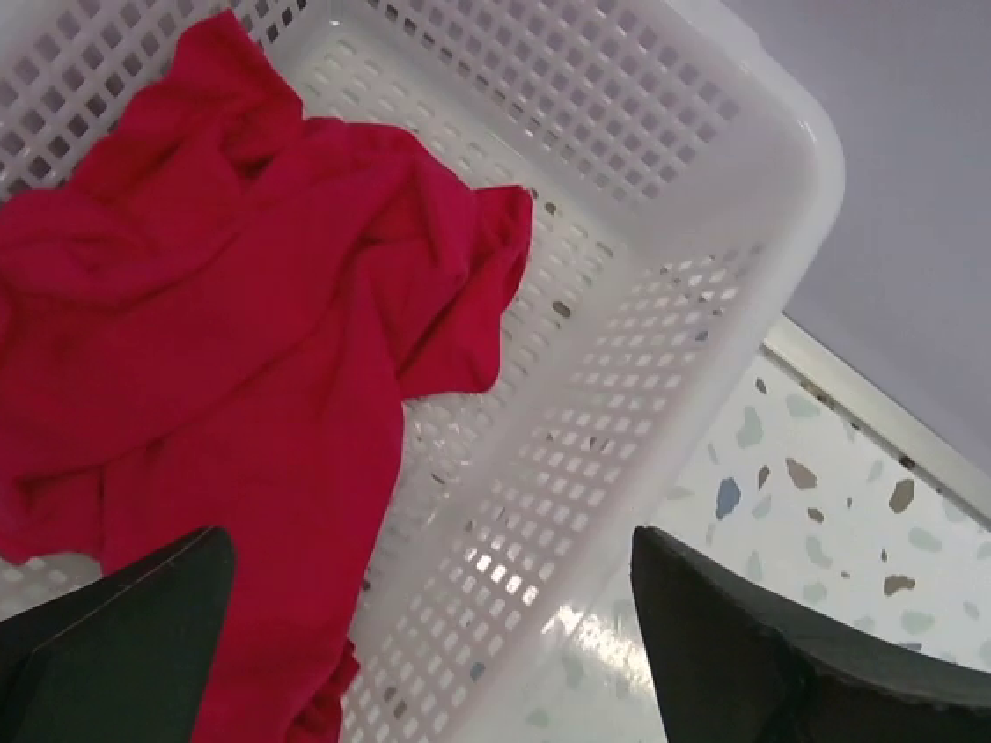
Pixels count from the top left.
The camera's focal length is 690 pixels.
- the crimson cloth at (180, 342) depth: 26.0 centimetres
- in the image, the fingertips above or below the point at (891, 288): below
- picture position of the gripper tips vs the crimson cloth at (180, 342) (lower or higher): lower
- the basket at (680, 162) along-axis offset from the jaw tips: 19.0 centimetres
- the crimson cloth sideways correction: left by 10.0 centimetres
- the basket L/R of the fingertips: right
